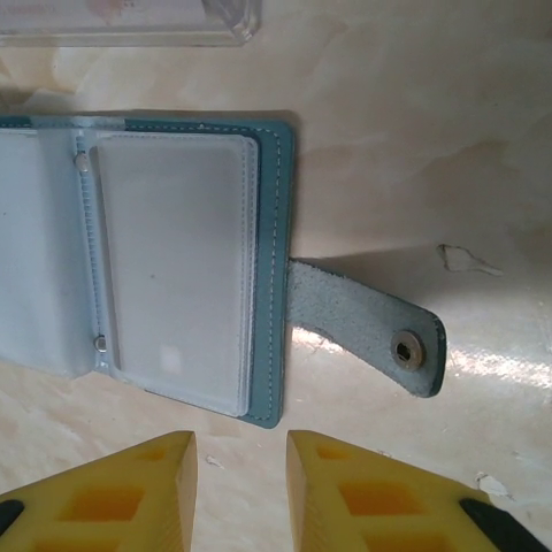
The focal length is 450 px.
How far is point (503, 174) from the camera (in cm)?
11.0
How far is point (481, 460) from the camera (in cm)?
13.6
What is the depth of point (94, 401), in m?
0.207
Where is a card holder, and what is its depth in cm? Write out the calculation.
Position in the image: (101, 265)
Endpoints: (173, 115), (173, 398)
Size in pixels = 398 - 115 = 283 px
Actual size ~ 10.0 cm
Distance from the camera = focal length * actual size / size in pixels = 450 * 10.0 / 283 = 15.9 cm
